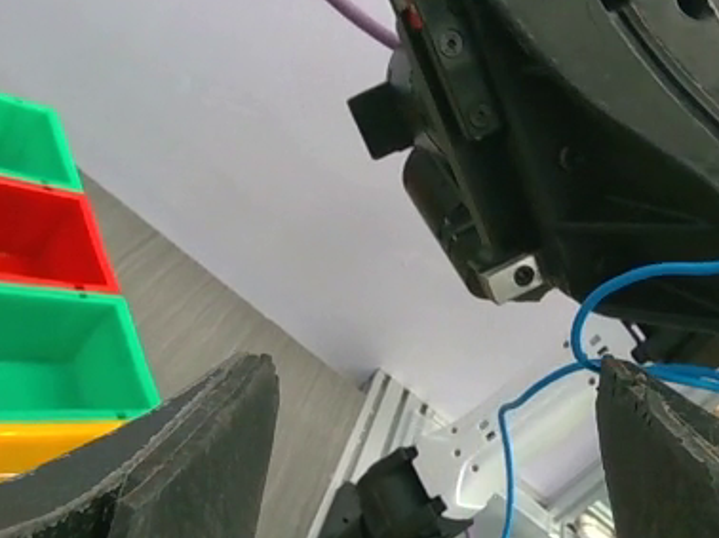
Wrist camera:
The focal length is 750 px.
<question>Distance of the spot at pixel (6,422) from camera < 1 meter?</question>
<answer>yes</answer>
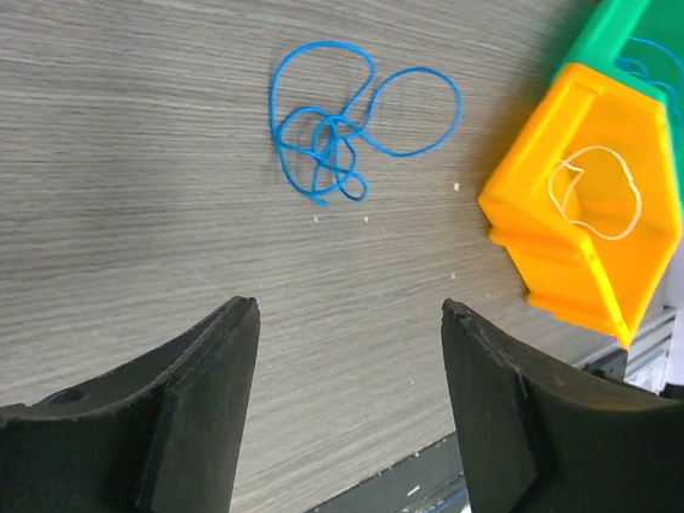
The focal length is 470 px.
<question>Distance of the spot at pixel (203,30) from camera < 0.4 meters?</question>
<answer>yes</answer>
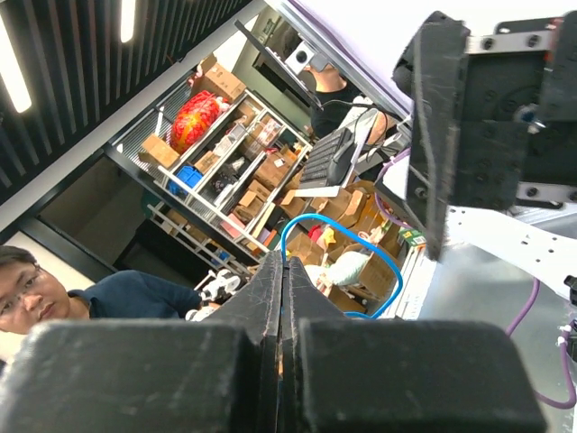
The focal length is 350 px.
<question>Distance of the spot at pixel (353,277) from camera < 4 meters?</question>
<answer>yes</answer>
